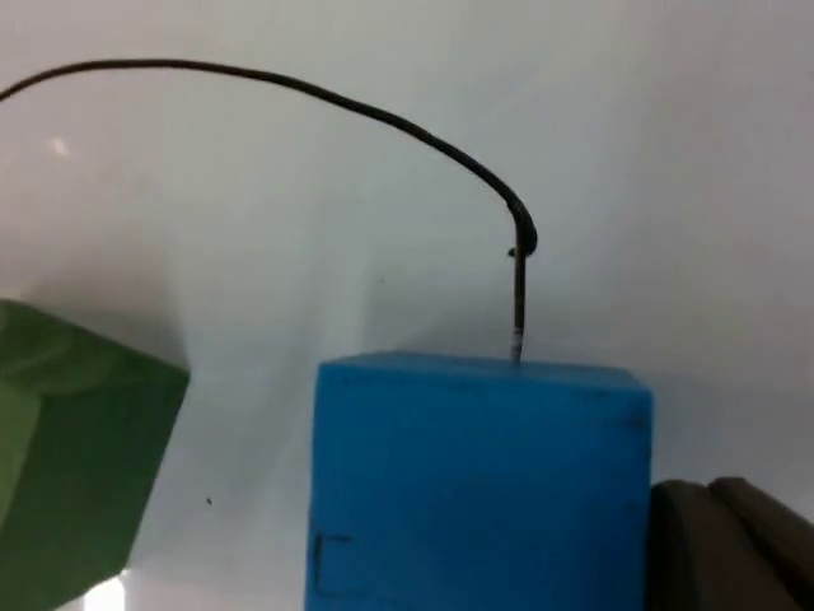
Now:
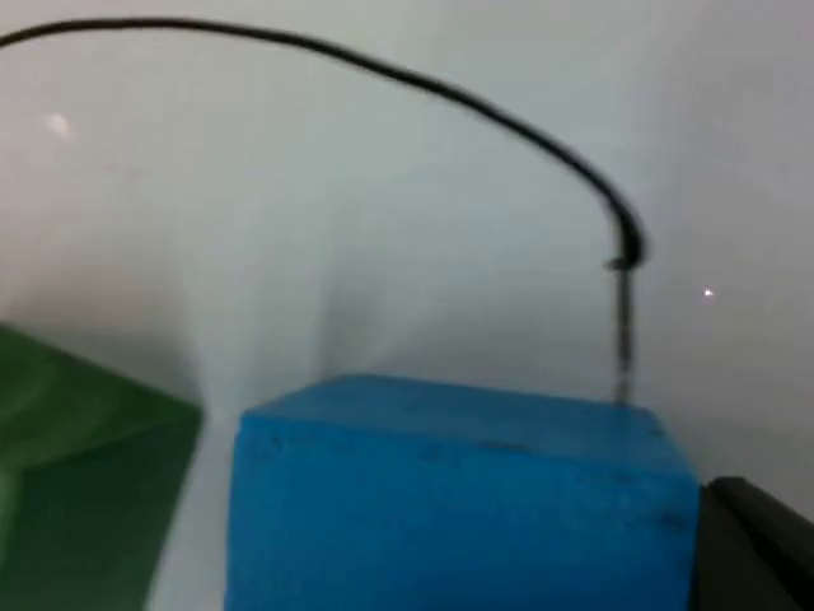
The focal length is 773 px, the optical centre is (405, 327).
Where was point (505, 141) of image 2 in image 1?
[427, 158]
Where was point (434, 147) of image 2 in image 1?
[372, 162]
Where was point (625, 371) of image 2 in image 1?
[520, 335]
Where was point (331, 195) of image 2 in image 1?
[292, 200]
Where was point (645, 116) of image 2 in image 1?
[533, 138]
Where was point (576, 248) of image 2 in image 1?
[483, 241]
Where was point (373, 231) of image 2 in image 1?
[325, 228]
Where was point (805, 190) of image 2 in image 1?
[655, 194]
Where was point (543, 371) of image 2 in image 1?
[459, 337]
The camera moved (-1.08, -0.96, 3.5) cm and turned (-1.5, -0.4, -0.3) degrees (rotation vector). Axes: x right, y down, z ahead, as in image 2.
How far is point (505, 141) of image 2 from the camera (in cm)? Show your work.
Same point in image 1: (427, 158)
Lens distortion: small
Without the rotation = (427, 158) rotated by (1.5, 0.4, 0.3) degrees = (433, 137)
Disparity in x = 433 - 505 = -72 px
Pixels from centre = 433 - 405 = 28 px
Depth = (focal length * move right - pixels from centre * move ahead) / disparity = (773 * (-1.08) - 28 * 3.5) / (-72) = (-834.84 - 98) / (-72) = -932.84 / (-72) = 13.0 cm
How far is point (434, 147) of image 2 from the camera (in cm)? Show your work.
Same point in image 1: (372, 162)
Lens distortion: small
Without the rotation = (372, 162) rotated by (1.5, 0.4, 0.3) degrees = (378, 141)
Disparity in x = 378 - 434 = -56 px
Pixels from centre = 378 - 405 = -27 px
Depth = (focal length * move right - pixels from centre * move ahead) / disparity = (773 * (-1.08) - (-27) * 3.5) / (-56) = (-834.84 - (-94.5)) / (-56) = -740.34 / (-56) = 13.2 cm
